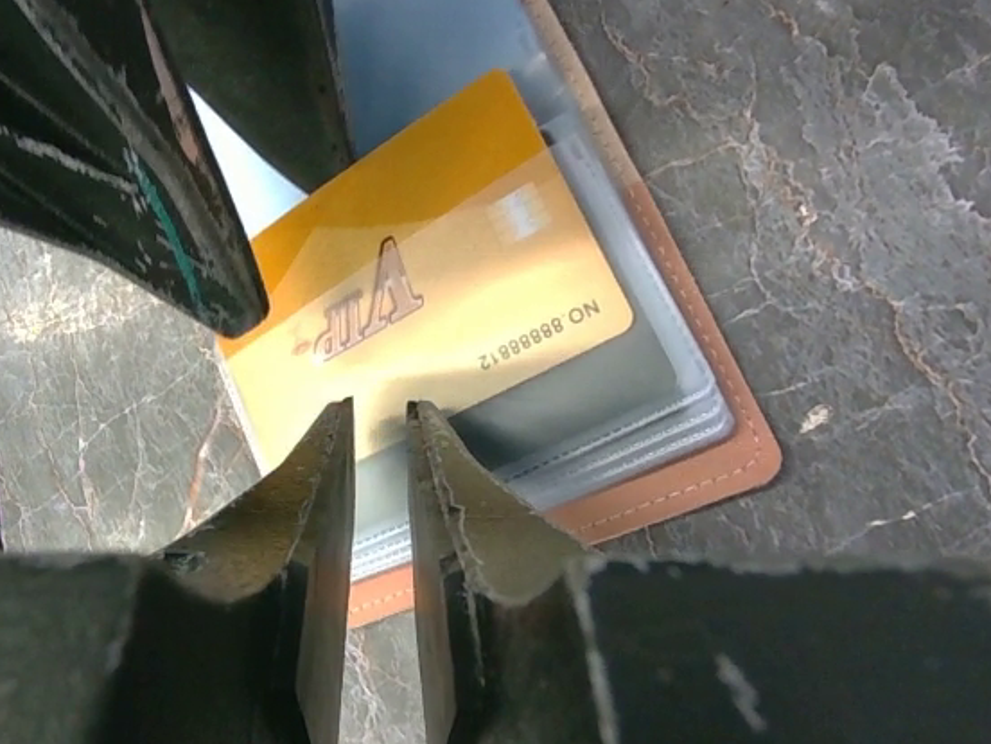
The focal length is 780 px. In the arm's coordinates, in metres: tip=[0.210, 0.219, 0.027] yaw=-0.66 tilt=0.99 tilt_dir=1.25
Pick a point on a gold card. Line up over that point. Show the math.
Gold card: at (440, 283)
Where the gripper would land: (399, 413)
Error right in the picture: about 0.010 m
Error up in the picture: about 0.027 m
Picture right, in the arm's axes = (cos(yaw), sin(yaw)) = (cos(-0.66), sin(-0.66)) = (0.790, -0.613)
Picture up, in the arm's axes = (-sin(yaw), cos(yaw)) = (0.613, 0.790)
Move = error right * picture right + error up * picture up = 0.010 * (0.790, -0.613) + 0.027 * (0.613, 0.790) = (0.024, 0.015) m
Goal = tip + move = (0.210, 0.219) + (0.024, 0.015) = (0.234, 0.234) m
Length of the move = sqrt(0.024^2 + 0.015^2) = 0.028 m
Lined up before the move (within 0.02 m)? 0.028 >= 0.02, so no
